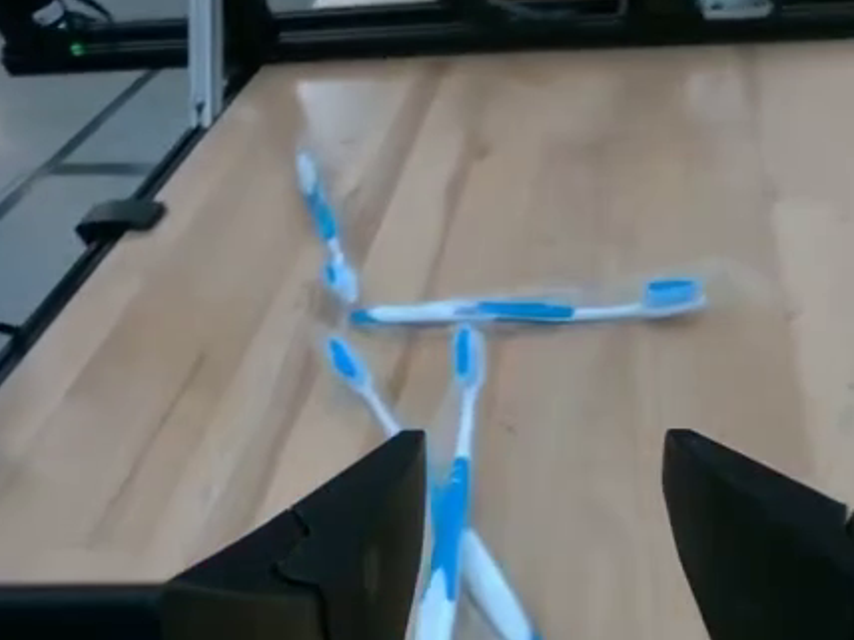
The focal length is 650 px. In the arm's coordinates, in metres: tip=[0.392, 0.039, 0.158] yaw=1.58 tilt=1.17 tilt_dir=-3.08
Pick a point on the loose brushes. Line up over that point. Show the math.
Loose brushes: pixel (519, 306)
Where the gripper would land: below the picture
Gap right in the picture ~ -0.009 m
Gap up in the picture ~ 0.190 m
Picture right, in the arm's axes = (cos(yaw), sin(yaw)) = (cos(1.58), sin(1.58)) = (-0.009, 1.000)
Picture up, in the arm's axes = (-sin(yaw), cos(yaw)) = (-1.000, -0.009)
Move = gap right * picture right + gap up * picture up = -0.009 * (-0.009, 1.000) + 0.190 * (-1.000, -0.009) = (-0.190, -0.011) m
Goal = tip + move = (0.392, 0.039) + (-0.190, -0.011) = (0.202, 0.028) m
Length of the move = sqrt((-0.190)**2 + (-0.011)**2) = 0.190 m
Lined up already (within 0.02 m)? 0.190 >= 0.02, so no
